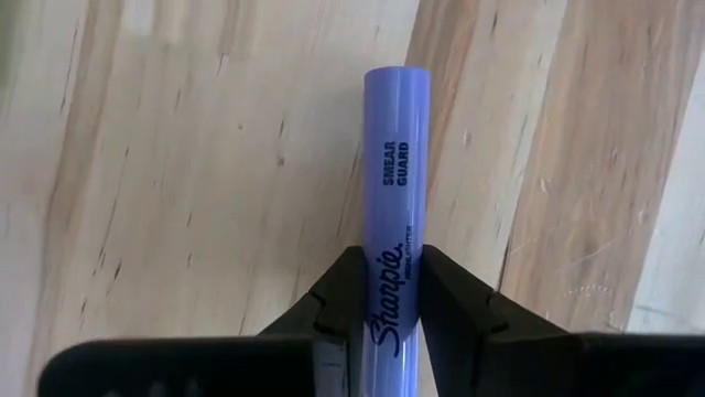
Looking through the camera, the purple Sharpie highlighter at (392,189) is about 9.0 centimetres away.
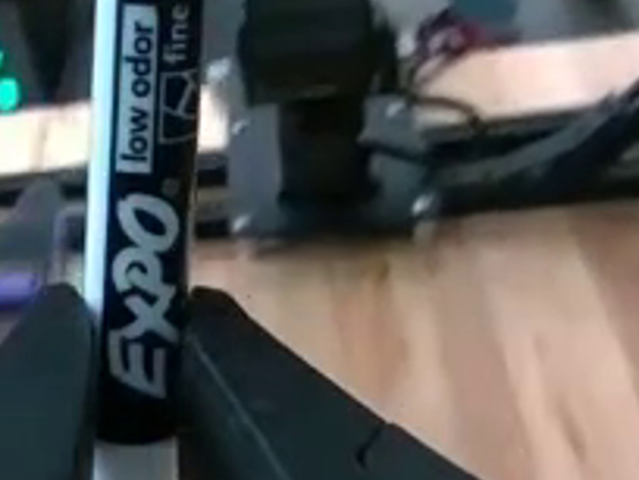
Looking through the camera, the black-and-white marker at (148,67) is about 8.5 centimetres away.
